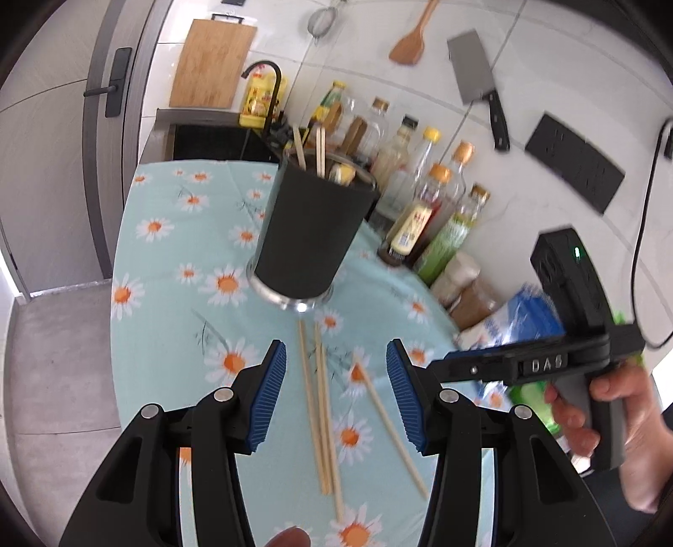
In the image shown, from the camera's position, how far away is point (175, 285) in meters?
0.265

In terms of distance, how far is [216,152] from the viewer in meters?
0.841

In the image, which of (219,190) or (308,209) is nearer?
(308,209)

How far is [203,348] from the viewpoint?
0.755 feet

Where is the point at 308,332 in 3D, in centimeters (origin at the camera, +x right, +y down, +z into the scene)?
(-3.4, 5.9, 29.9)

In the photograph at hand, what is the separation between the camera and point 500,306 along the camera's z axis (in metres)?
0.361

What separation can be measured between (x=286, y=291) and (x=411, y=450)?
0.760 ft

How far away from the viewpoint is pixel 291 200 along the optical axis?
0.235 meters

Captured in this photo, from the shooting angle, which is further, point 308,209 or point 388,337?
point 388,337

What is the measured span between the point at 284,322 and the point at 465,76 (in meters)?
0.553

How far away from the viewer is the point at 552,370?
107mm

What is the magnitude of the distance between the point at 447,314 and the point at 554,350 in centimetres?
31.4

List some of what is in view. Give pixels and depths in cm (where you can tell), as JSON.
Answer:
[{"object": "black utensil holder", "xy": [313, 227], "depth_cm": 24.6}, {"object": "daisy-print tablecloth", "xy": [168, 269], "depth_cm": 27.5}, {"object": "cutting board", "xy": [210, 62]}, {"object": "single chopstick", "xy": [391, 425], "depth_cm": 24.4}]

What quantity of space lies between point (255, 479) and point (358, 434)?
111 millimetres

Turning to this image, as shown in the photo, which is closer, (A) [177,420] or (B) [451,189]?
(A) [177,420]

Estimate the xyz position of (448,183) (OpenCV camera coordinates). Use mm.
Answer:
(188, -168, 394)

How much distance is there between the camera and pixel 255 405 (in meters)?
0.076

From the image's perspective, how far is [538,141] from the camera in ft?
0.934
